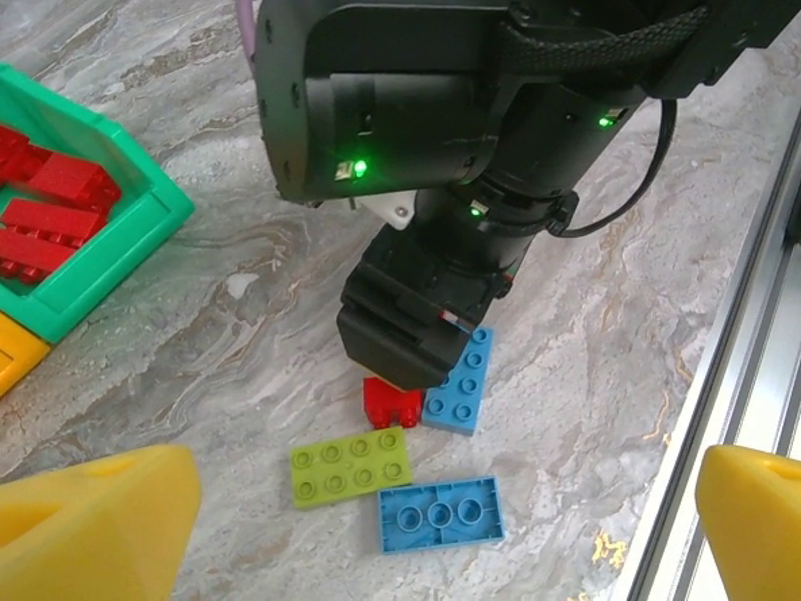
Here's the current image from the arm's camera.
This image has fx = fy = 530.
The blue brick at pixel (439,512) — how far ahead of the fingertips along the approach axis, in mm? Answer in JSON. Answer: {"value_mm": 129}
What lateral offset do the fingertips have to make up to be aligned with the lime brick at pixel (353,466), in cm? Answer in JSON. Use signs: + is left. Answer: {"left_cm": 5.0}
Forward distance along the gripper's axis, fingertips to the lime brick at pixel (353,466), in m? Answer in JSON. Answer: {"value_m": 0.148}
